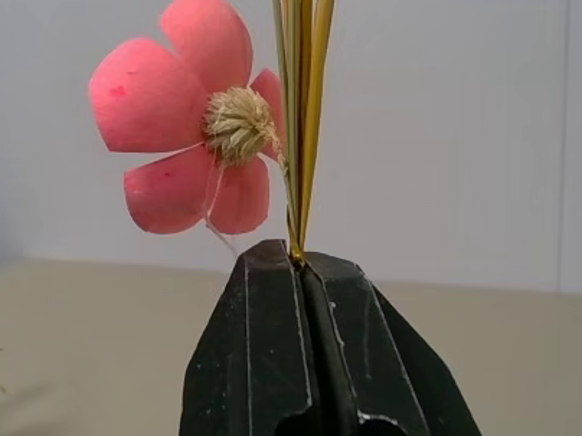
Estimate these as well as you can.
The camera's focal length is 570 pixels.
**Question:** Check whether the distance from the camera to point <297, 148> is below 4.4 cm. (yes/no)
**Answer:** No.

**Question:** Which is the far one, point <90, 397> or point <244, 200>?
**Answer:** Point <90, 397>.

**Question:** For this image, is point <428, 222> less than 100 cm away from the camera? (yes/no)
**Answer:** Yes.

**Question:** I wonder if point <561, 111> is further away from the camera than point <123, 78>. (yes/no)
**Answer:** Yes.

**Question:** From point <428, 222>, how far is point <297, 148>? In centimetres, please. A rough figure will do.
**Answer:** 58 cm.

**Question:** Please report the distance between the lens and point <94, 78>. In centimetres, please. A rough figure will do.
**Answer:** 10 cm.

